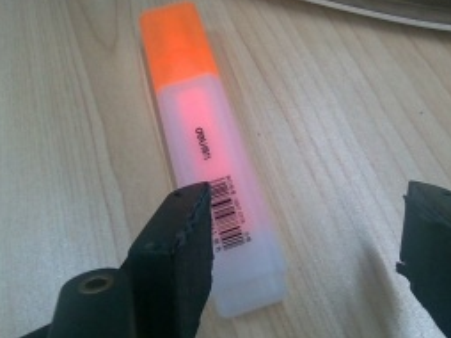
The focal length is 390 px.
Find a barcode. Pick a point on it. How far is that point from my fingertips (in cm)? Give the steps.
Where the fingertips would meet: pixel (305, 210), depth ≈ 11.2 cm
Barcode: pixel (224, 201), depth ≈ 12.0 cm
Forward = object depth − fingertip depth = 12.0 − 11.2 = 0.8 cm
Right of the fingertips ≈ -2.4 cm
Down from the fingertips ≈ -0.2 cm
Distance = √(forward² + right² + down²) = √(0.8² + (-2.4)² + (-0.2)²) = 2.5 cm
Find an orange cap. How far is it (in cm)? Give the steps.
Location: (174, 40)
Edges: (146, 52), (204, 36)
Span in the image = √((204 − 146)² + (52 − 36)²) = 60 px
Physical span ≈ 2.3 cm
Depth = focal length × physical span ÷ span in the image = 390 × 2.3 ÷ 60 = 14.9 cm
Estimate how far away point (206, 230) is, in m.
0.09
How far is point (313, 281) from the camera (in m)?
0.12
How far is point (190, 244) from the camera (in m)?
0.08
